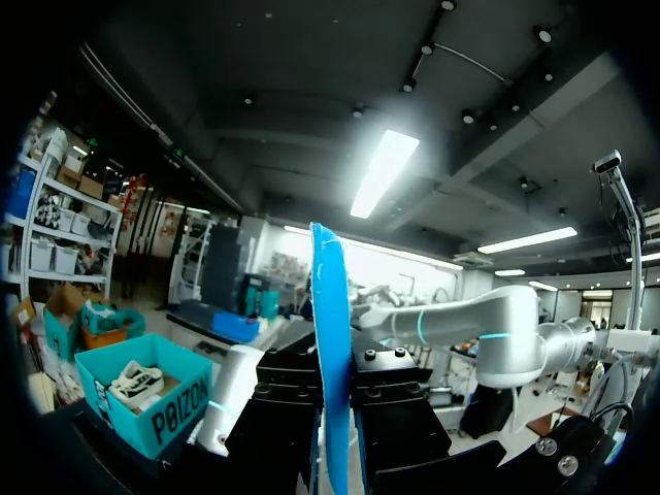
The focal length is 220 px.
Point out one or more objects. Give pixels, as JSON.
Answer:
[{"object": "shoebox", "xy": [144, 397]}, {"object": "insole", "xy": [331, 362]}]

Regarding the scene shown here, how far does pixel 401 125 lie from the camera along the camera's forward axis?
1.83 m

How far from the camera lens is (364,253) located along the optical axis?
4.70 m

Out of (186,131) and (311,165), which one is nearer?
(186,131)

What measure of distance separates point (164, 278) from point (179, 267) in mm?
451

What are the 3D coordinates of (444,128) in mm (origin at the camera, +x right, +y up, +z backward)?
(1045, 1203, -1655)

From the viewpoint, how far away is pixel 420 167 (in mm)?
2294

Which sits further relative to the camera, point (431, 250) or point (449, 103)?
point (431, 250)

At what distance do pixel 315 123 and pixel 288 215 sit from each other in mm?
2518

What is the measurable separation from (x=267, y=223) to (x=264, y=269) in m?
1.01

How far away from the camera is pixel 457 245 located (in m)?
4.34

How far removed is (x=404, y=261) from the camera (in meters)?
4.66

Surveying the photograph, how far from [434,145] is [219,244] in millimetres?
2334

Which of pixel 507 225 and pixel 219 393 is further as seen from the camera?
pixel 507 225

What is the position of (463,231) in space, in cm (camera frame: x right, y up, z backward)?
(245.0, 42.2, -368.0)

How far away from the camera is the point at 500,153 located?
1308 mm

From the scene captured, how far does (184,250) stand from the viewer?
11.700ft

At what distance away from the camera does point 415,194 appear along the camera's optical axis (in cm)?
290.2
